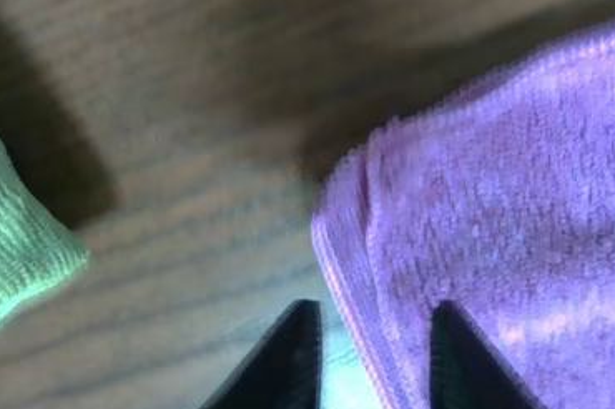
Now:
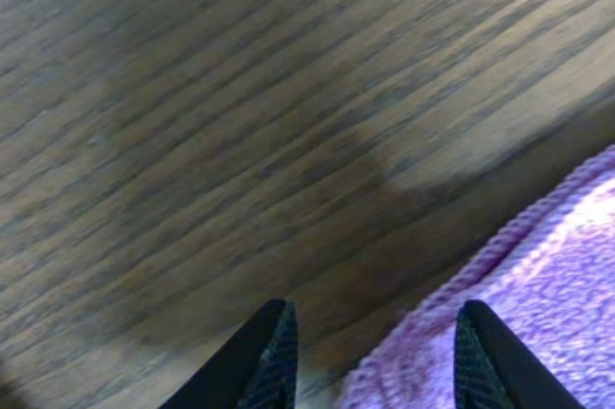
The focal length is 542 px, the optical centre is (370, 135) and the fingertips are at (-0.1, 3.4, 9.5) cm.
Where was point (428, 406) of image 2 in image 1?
[394, 198]
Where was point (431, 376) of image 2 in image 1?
[400, 178]
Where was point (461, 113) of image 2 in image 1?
out of view
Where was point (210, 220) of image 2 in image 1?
[255, 44]
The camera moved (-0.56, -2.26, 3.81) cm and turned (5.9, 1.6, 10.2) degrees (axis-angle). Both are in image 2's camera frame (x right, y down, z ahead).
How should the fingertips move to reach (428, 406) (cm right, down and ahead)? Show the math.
In image 1: (394, 198)
Lens distortion: small
With the camera's turn undone = (394, 198) rotated by (-5.9, -1.6, -10.2) degrees = (395, 251)
Shift in y = 251 − 406 = -155 px
Pixels from centre = 251 − 135 = 116 px
Depth = (focal length × move down − pixels from centre × move ahead) ÷ shift = (542 × (-2.26) − 116 × 3.81) ÷ (-155) = (-1224.92 − 441.96) ÷ (-155) = -1666.88 ÷ (-155) = 10.8 cm
Right of the camera = (x − centre x) × depth ÷ focal length = (428 − 370) × 10.8 ÷ 542 = 1.2 cm
Down from the camera = (y − centre y) × depth ÷ focal length = (406 − 135) × 10.8 ÷ 542 = 5.4 cm
From the fingertips = (right, down, depth) − fingertips = (1.2, 5.4, 10.8) − (-0.1, 3.4, 9.5) = (1.3, 2.0, 1.3) cm
Between the fingers? no
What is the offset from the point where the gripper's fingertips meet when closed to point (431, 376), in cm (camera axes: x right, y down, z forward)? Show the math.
In image 1: (400, 178)
Lens distortion: small
With the camera's turn undone = (400, 178) rotated by (-5.9, -1.6, -10.2) degrees = (397, 230)
Shift in y = 230 − 376 = -146 px
Pixels from centre = 230 − 135 = 95 px
Depth = (focal length × move down − pixels from centre × move ahead) ÷ shift = (542 × (-2.26) − 95 × 3.81) ÷ (-146) = (-1224.92 − 361.95) ÷ (-146) = -1586.87 ÷ (-146) = 10.9 cm
Right of the camera = (x − centre x) × depth ÷ focal length = (431 − 370) × 10.9 ÷ 542 = 1.2 cm
Down from the camera = (y − centre y) × depth ÷ focal length = (376 − 135) × 10.9 ÷ 542 = 4.8 cm
From the fingertips = (right, down, depth) − fingertips = (1.2, 4.8, 10.9) − (-0.1, 3.4, 9.5) = (1.3, 1.4, 1.4) cm
Between the fingers? no
